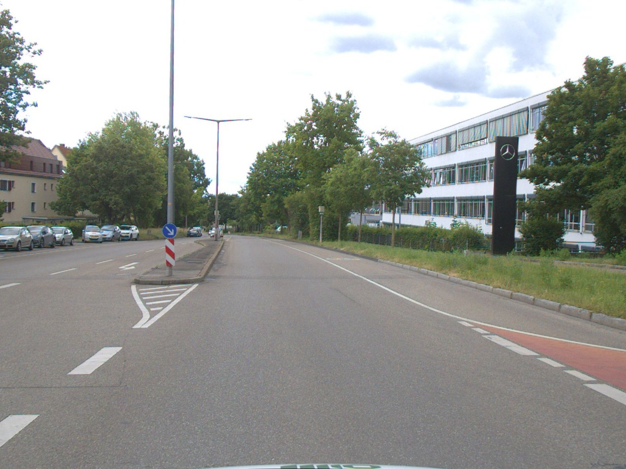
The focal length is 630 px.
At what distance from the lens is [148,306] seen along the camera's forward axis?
12.4 meters

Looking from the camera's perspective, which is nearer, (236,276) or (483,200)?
(236,276)

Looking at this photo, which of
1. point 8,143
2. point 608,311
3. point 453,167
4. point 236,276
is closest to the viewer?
point 608,311

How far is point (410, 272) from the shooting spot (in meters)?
21.6

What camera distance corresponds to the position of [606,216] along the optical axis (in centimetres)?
2831

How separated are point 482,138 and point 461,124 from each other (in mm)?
6834

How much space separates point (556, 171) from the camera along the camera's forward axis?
31.6m

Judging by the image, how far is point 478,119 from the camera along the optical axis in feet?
221

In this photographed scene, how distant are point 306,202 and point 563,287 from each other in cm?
5177

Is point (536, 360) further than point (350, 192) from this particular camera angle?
No

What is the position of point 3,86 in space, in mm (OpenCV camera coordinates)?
(-15398, -7015, 31003)

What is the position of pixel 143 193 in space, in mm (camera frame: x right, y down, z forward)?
(-19911, -4576, 73874)

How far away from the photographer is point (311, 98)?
5587cm

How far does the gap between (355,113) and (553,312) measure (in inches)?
1789

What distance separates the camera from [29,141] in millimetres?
35663

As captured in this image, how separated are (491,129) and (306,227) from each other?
68.9ft

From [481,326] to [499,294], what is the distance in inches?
187

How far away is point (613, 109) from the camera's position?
3100 centimetres

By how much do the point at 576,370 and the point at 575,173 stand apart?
2556 cm

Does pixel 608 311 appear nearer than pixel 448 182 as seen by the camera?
Yes

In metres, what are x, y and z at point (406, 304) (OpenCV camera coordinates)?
(1.93, 1.38, 13.12)

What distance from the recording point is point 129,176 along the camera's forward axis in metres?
71.1

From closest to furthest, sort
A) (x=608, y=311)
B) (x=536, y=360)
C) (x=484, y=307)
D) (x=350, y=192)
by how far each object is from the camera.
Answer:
1. (x=536, y=360)
2. (x=608, y=311)
3. (x=484, y=307)
4. (x=350, y=192)
